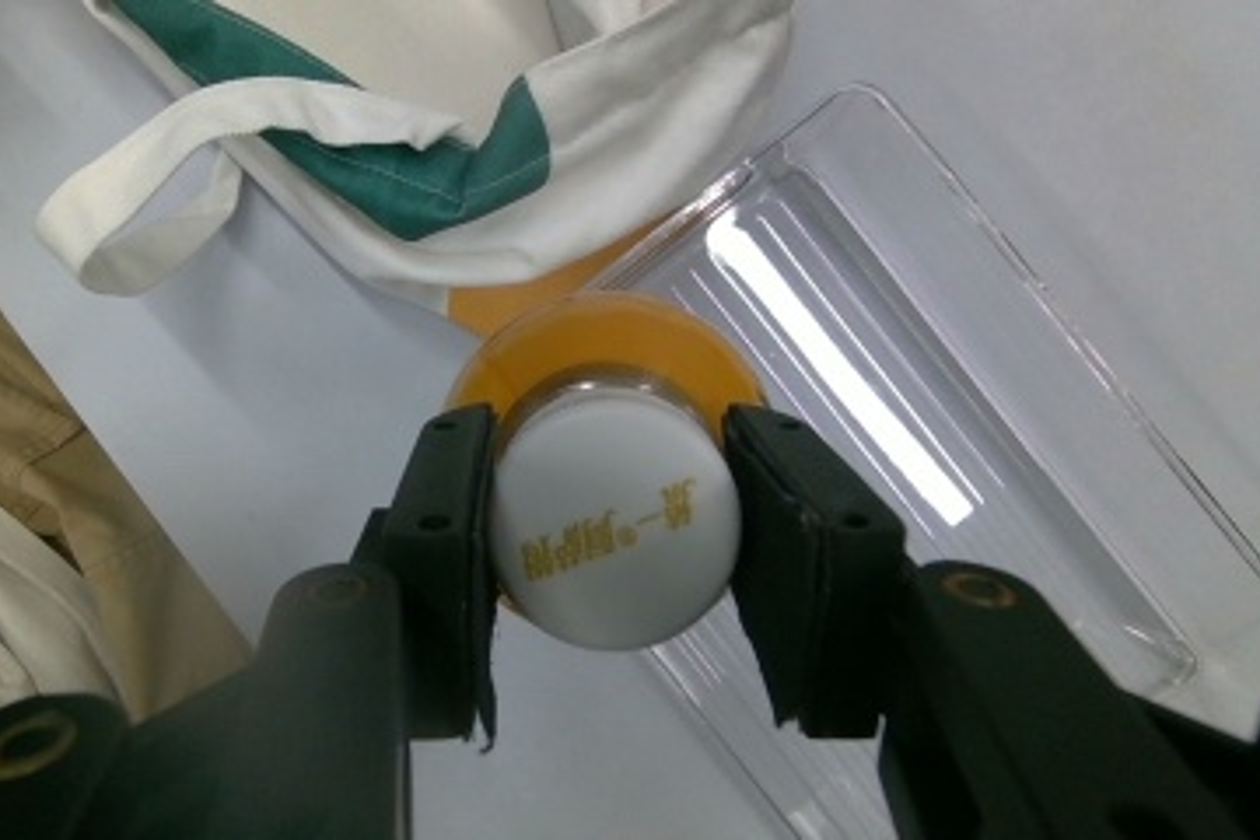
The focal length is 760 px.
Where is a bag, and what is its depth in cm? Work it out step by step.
Pixel: (565, 127)
Opposite edges: (103, 155), (740, 155)
Size in pixels = 740 - 103 = 637 px
Real size ≈ 18.9 cm
Distance = focal length * real size / size in pixels = 760 * 18.9 / 637 = 22.5 cm
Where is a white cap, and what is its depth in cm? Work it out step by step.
Pixel: (610, 495)
Opposite edges: (616, 386), (616, 649)
Size in pixels = 649 - 386 = 263 px
Real size ≈ 3.1 cm
Distance = focal length * real size / size in pixels = 760 * 3.1 / 263 = 9.0 cm
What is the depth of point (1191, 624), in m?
0.287
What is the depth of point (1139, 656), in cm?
29.0
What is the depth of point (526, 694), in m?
0.321
